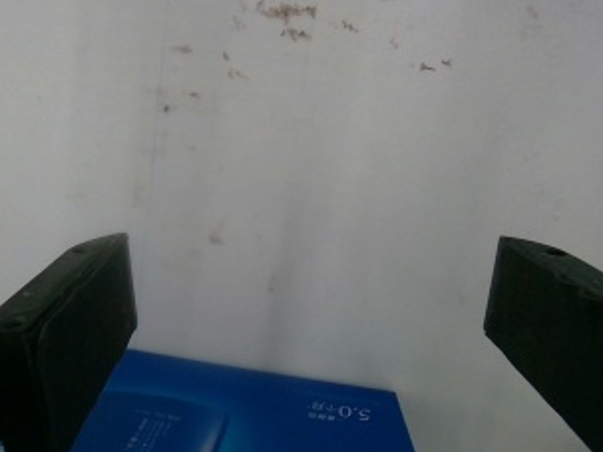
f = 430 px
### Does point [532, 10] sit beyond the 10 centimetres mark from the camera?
yes

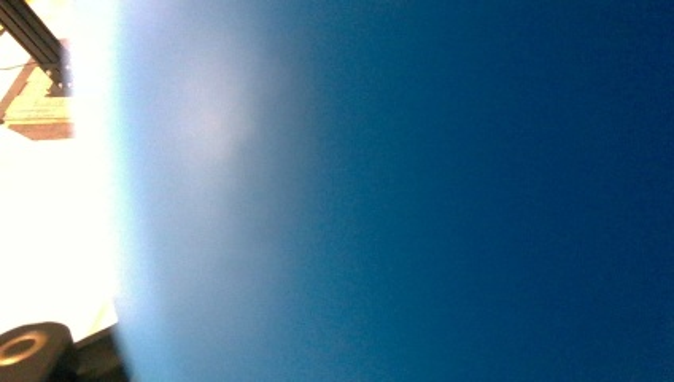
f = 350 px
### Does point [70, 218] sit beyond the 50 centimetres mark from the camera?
no

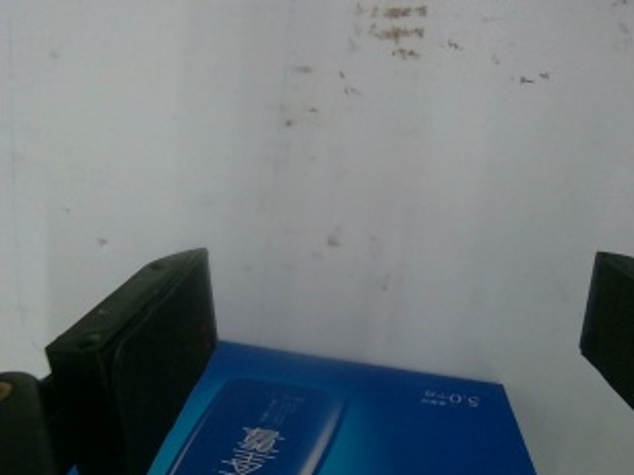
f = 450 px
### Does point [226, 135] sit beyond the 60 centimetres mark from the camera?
no

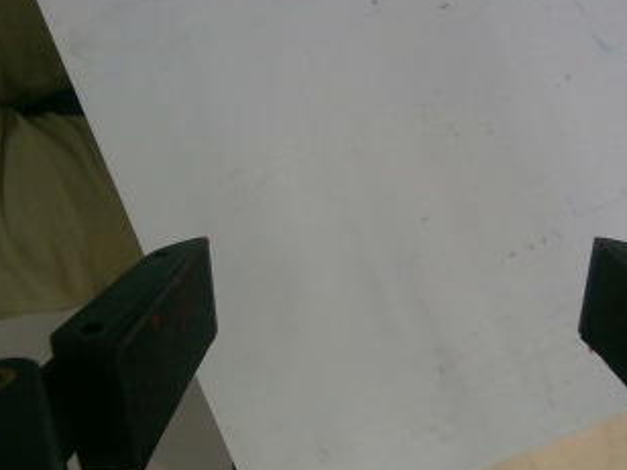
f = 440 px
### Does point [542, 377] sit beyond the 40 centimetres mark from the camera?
no

